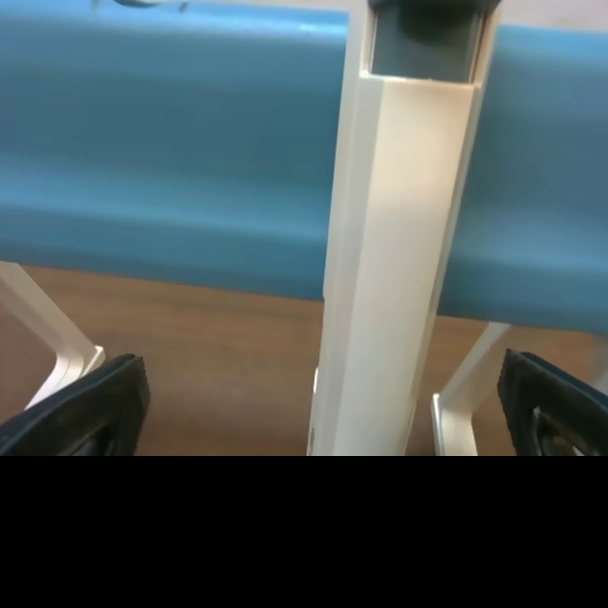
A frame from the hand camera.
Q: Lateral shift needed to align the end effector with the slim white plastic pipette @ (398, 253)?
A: 13 millimetres to the right.
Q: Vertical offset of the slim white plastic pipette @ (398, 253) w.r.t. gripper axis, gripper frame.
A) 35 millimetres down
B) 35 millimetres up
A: B)
